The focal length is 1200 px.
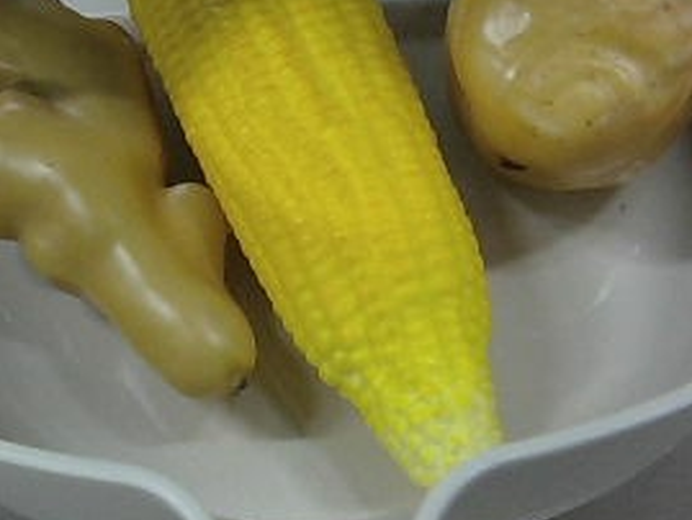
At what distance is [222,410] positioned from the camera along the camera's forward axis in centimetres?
24.8

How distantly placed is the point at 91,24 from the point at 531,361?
0.385 feet

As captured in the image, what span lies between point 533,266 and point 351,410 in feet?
0.166

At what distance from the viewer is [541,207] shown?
0.864ft

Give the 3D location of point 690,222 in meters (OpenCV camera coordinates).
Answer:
(0.072, -0.008, 0.257)

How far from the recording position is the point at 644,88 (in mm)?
230

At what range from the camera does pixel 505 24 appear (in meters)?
0.234

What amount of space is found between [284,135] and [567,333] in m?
0.074

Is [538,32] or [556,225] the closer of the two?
[538,32]

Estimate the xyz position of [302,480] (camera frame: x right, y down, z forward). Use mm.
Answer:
(-9, 44, 242)

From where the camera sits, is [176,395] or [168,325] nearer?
[168,325]

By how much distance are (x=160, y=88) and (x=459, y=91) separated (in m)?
0.065

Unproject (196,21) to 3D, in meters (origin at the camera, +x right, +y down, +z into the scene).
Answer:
(-0.030, -0.047, 0.235)

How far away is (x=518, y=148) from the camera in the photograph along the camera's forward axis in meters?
0.236

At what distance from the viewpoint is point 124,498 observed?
0.170m

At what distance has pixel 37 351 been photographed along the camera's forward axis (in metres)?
0.249

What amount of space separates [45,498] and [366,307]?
6.8 centimetres

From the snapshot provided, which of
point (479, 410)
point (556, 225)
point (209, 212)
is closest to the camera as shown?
point (479, 410)

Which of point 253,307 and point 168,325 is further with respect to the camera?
point 253,307

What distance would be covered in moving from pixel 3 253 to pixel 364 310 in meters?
0.085

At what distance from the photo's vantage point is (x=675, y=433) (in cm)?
19.3

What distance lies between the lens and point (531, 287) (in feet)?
0.849

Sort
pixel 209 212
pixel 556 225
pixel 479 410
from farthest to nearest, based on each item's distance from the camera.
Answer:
pixel 556 225 > pixel 209 212 > pixel 479 410
